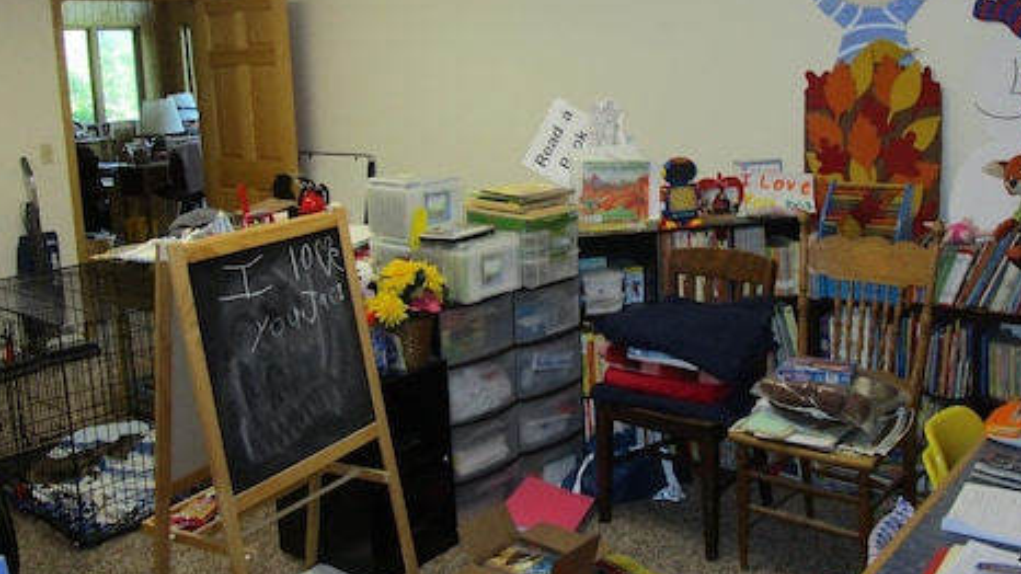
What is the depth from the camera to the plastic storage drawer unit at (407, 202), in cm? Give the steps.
Edge pixels: (365, 210), (464, 210)
Physical span across the line of sight: about 33.5 cm
Span in pixels = 464 - 365 = 99 px
Focal length: about 950 px
Distance from the camera = focal length * physical span / span in pixels = 950 * 33.5 / 99 = 321.5 cm
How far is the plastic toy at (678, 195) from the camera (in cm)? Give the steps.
Edge pixels: (681, 156), (680, 225)
Physical span across the line of sight: about 25.6 cm
Span in pixels = sqrt((681 - 680)^2 + (225 - 156)^2) = 69 px
Distance from the camera = focal length * physical span / span in pixels = 950 * 25.6 / 69 = 352.5 cm
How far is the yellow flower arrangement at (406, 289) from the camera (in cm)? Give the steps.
Edge pixels: (367, 297), (445, 296)
Physical span across the line of sight: about 24.5 cm
Span in pixels = sqrt((445 - 367)^2 + (297 - 296)^2) = 78 px
Distance from the camera = focal length * physical span / span in pixels = 950 * 24.5 / 78 = 298.4 cm
